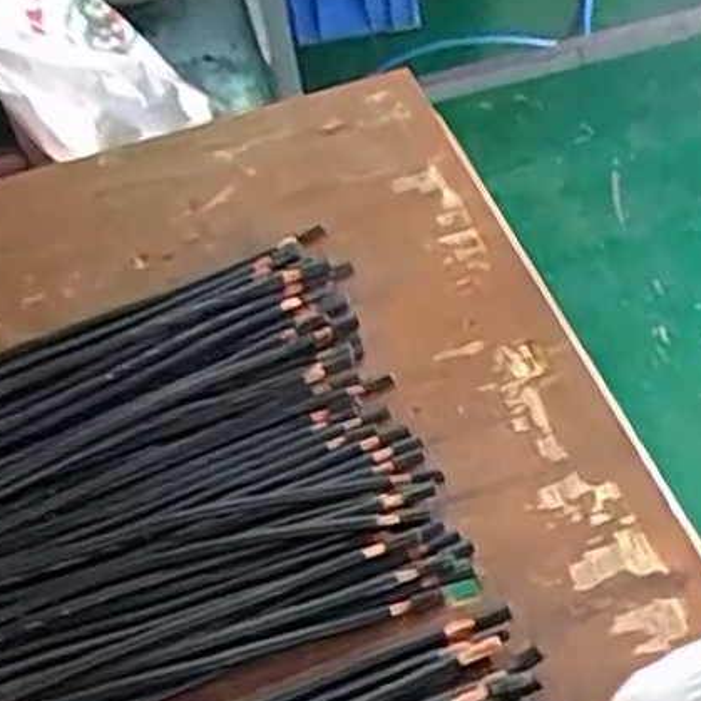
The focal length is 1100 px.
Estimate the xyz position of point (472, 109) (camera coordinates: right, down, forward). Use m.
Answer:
(0.241, -0.476, 2.163)

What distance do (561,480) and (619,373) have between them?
41.16 inches

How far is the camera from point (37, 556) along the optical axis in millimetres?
719

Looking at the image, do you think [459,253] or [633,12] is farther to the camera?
[633,12]

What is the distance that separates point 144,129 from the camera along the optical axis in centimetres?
195.8

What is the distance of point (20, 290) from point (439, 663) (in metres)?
0.476

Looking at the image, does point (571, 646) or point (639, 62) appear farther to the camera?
point (639, 62)

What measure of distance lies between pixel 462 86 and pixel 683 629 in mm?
1598

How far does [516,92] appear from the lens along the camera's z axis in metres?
2.171

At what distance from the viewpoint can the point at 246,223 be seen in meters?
0.935

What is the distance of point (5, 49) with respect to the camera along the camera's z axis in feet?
5.264

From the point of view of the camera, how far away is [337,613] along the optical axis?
681 mm

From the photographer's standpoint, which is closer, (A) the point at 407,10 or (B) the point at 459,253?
(B) the point at 459,253

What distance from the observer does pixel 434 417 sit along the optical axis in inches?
30.76

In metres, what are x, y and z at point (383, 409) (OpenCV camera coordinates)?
(0.024, 0.042, 0.787)

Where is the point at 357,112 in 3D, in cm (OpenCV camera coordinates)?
(0.6, -22.2, 102.6)

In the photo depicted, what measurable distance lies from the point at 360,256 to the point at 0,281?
0.298m

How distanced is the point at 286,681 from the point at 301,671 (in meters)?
0.011

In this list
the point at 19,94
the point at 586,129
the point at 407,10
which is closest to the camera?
the point at 19,94

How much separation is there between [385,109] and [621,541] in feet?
1.630

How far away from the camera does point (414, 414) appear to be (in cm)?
78.7

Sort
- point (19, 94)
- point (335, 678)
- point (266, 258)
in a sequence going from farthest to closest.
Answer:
point (19, 94) → point (266, 258) → point (335, 678)

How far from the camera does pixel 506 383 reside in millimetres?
802
